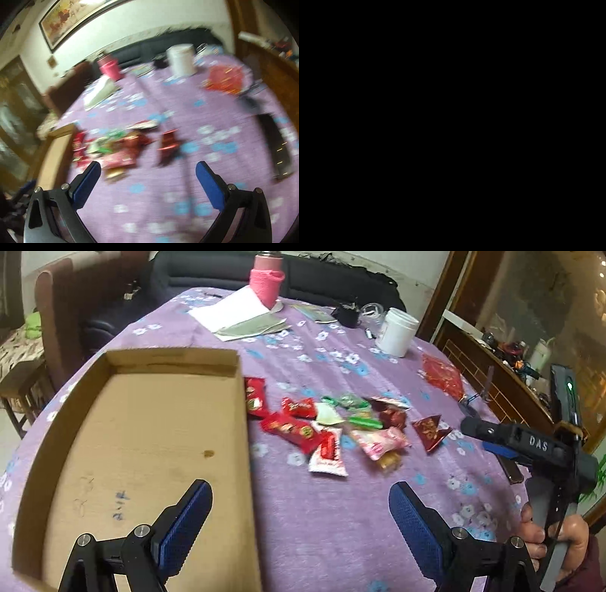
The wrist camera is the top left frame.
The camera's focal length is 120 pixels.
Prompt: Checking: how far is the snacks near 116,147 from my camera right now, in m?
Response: 0.223

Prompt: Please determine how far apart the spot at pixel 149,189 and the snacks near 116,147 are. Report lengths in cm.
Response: 10.4

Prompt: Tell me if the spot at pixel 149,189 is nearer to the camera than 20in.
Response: yes

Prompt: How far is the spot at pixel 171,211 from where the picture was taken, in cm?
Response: 13.8

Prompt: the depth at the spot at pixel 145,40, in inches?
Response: 44.9

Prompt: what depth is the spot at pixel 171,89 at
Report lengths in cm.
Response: 33.6

